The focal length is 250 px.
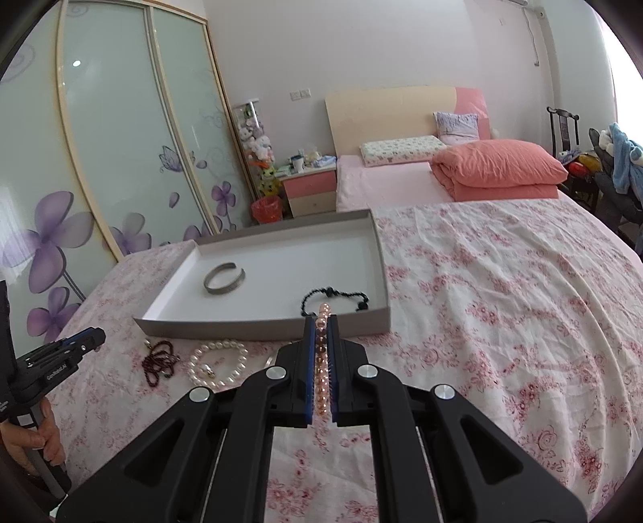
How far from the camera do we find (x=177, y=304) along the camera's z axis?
32.4 cm

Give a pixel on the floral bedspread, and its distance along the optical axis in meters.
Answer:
[502,290], 0.214 meters

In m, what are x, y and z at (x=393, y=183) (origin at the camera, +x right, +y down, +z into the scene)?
(0.418, -0.448, 1.344)

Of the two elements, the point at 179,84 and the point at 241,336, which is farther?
the point at 179,84

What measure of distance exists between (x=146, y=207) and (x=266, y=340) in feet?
4.155

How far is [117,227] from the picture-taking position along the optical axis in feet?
2.842

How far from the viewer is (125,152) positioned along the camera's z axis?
886mm

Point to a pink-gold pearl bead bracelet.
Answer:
(322,354)

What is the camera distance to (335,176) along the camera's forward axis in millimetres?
1893

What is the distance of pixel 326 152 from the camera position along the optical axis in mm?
2109

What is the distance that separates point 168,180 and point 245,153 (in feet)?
3.587

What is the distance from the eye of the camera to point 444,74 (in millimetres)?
1529

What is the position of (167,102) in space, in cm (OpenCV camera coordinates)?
(-98.6, -101.8, 111.6)

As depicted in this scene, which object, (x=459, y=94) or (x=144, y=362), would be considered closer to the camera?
(x=144, y=362)

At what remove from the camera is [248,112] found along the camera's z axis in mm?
1782

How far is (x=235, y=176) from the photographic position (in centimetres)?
203.0

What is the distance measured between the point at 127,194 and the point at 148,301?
1031mm

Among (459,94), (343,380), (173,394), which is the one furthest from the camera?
(459,94)

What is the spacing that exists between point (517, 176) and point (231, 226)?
196.2 centimetres
